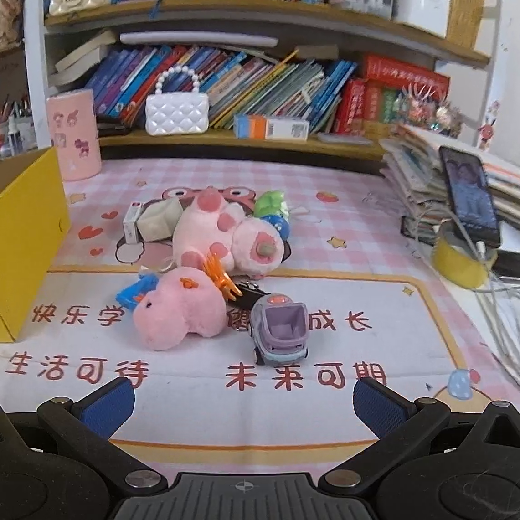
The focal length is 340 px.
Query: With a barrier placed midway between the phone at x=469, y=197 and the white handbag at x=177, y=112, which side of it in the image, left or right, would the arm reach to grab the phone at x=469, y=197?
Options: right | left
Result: right
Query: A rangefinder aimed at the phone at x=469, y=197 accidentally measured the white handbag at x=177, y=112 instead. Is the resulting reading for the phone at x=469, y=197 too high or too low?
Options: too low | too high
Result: too high
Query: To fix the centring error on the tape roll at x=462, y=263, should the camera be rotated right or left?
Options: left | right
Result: right
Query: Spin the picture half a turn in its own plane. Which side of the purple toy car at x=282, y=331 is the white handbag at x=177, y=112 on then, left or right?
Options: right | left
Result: right
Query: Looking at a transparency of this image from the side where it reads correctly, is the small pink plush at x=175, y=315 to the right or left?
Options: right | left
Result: left
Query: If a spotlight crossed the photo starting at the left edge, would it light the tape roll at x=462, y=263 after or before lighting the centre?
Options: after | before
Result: after
